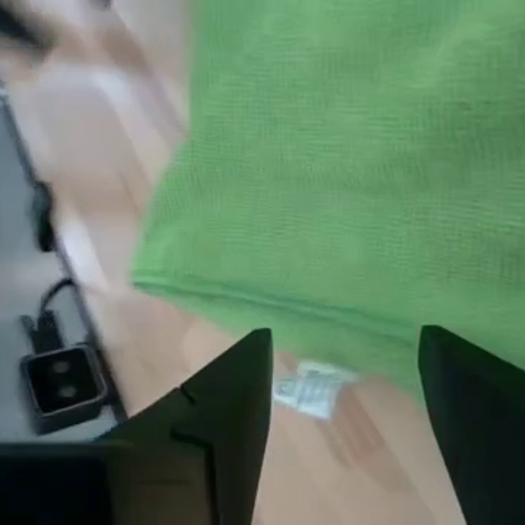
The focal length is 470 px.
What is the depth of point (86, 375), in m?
0.315
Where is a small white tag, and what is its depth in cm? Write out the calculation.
Pixel: (305, 391)
Edge pixels: (304, 412), (321, 363)
Size in the image = √((321 - 304)² + (412 - 363)²) = 52 px
True size ≈ 2.1 cm
Distance from the camera = focal length · true size / size in the image = 470 · 2.1 / 52 = 19.0 cm
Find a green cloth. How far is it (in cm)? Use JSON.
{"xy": [425, 177], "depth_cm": 14.0}
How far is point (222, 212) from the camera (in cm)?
20.1
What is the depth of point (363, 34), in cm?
15.2
